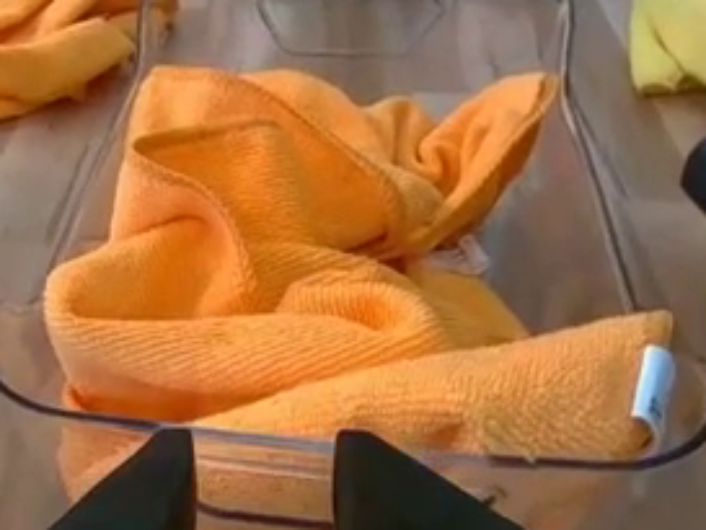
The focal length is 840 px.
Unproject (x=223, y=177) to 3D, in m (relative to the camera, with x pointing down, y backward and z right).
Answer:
(-0.028, -0.263, -0.041)

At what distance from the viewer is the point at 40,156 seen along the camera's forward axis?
44.1 centimetres

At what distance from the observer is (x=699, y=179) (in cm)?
31.8

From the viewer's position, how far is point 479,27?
58.0 cm

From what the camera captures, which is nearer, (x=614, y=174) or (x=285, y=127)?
(x=285, y=127)

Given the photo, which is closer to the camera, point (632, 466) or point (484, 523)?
point (484, 523)

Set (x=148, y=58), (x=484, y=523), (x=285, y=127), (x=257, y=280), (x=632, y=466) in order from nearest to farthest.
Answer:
(x=484, y=523) → (x=632, y=466) → (x=257, y=280) → (x=285, y=127) → (x=148, y=58)

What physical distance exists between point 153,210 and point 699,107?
37.0cm

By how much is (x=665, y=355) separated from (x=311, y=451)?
0.246 feet

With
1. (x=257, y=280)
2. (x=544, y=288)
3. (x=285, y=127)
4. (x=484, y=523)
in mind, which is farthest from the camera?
(x=544, y=288)

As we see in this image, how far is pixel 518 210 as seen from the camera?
1.404 ft

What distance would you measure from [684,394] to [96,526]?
138 millimetres

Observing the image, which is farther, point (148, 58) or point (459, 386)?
point (148, 58)

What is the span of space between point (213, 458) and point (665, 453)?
0.086 metres

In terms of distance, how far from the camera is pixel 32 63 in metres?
0.447

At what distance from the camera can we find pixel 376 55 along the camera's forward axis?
1.787ft

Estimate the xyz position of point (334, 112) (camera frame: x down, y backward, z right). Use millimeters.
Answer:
(-59, -334, -9)

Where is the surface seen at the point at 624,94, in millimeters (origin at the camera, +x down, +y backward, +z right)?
(-96, -522, 151)

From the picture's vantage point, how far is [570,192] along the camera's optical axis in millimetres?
442

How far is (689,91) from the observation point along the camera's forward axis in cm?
52.6

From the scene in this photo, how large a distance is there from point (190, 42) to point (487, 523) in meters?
0.517

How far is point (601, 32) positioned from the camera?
0.587 metres

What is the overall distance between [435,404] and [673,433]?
0.046 meters
